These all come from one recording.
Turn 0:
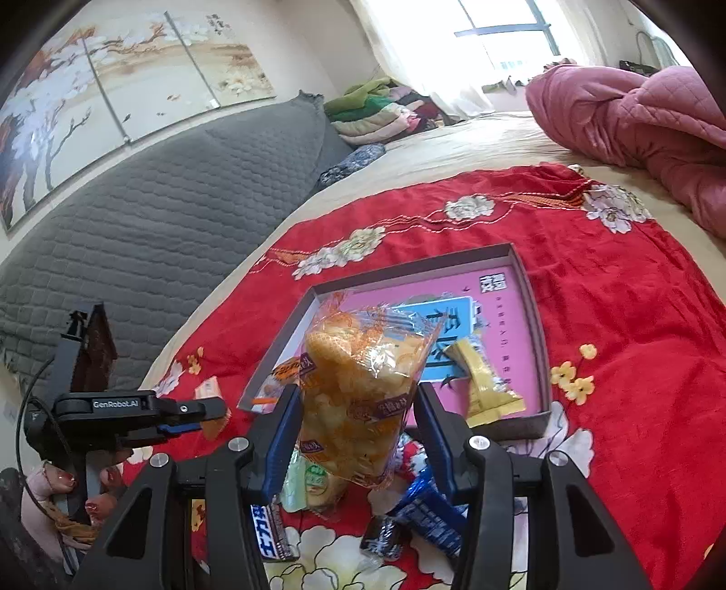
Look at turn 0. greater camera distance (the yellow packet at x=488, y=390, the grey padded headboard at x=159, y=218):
The grey padded headboard.
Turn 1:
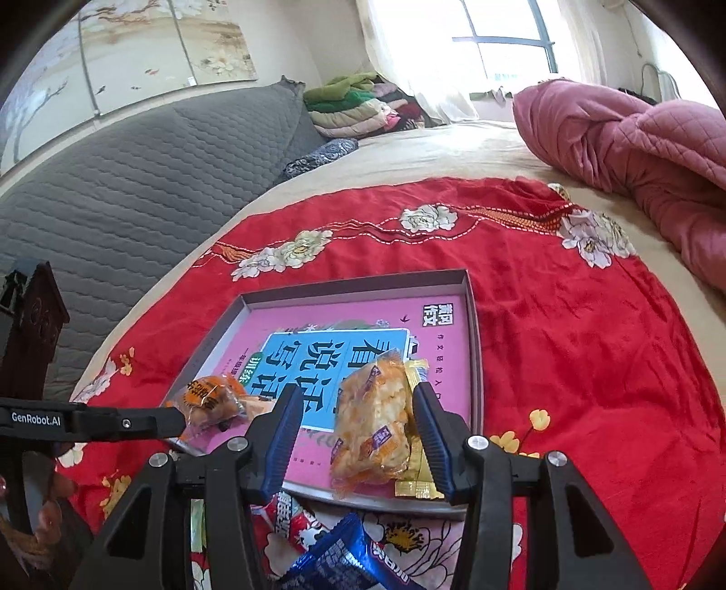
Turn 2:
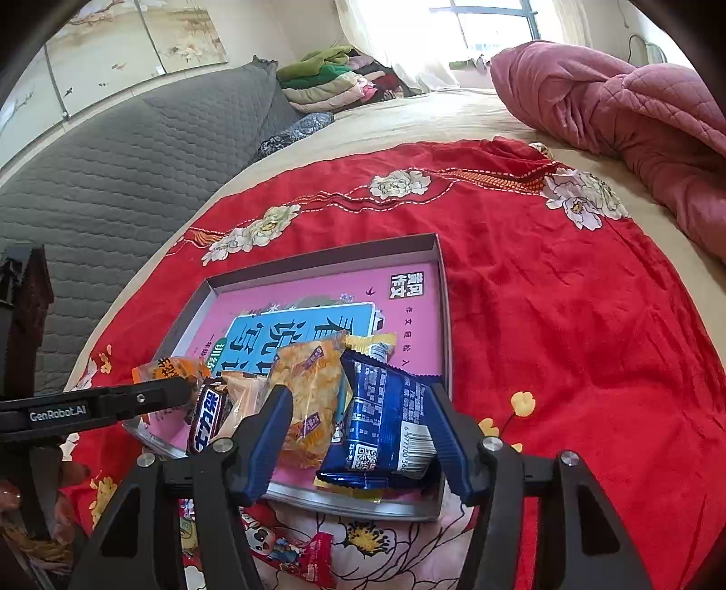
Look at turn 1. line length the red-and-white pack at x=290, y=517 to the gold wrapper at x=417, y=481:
7.7 cm.
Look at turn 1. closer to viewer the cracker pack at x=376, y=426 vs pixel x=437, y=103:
The cracker pack at x=376, y=426.
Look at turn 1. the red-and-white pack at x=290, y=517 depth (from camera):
12.6 cm.
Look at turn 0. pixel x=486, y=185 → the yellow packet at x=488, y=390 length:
47.4 cm.
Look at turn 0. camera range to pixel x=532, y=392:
18.0 cm.
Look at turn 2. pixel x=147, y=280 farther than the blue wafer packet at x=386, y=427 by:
35.9 cm.
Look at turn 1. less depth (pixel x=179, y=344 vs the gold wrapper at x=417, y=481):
The gold wrapper at x=417, y=481.
